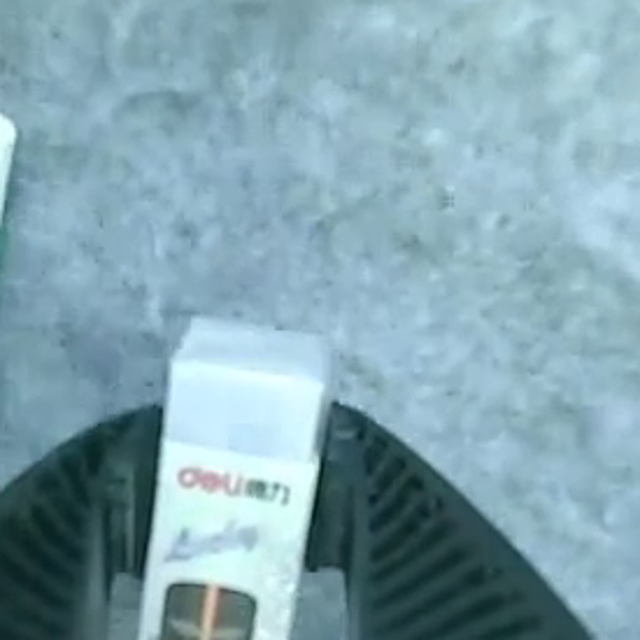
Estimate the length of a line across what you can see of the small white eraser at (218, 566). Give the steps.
Actual size ≈ 1.7 cm
Edges: (147, 555), (299, 579)
Apparent size = √((299 - 147)² + (579 - 555)²) = 154 px
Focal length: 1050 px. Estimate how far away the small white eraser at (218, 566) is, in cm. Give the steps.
Distance from the camera = focal length × actual size / apparent size = 1050 × 1.7 / 154 = 11.6 cm
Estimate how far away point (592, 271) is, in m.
0.14
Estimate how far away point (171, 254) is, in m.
0.14
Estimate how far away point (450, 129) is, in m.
0.13
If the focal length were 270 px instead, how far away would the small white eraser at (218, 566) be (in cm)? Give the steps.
Distance from the camera = focal length × actual size / apparent size = 270 × 1.7 / 154 = 3.0 cm
